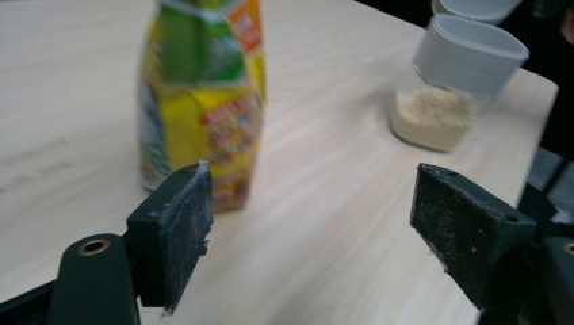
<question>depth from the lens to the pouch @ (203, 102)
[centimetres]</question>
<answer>Approximately 13.4 centimeters.</answer>
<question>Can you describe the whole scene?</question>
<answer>Two dark, worn gripper jaws frame the lower part of the view over a light wood-grain table. A blurry yellow, green and red package stands on the left, while a clear container with pale contents and a white upper part sits near the table's right edge. Another white item is partly visible behind the container, and the area beyond the table is dark.</answer>
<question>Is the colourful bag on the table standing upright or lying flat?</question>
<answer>Standing upright</answer>
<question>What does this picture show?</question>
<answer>A gripper's two black jaws reach over a pale wooden table holding a colourful yellow package and a clear container with a white top.</answer>
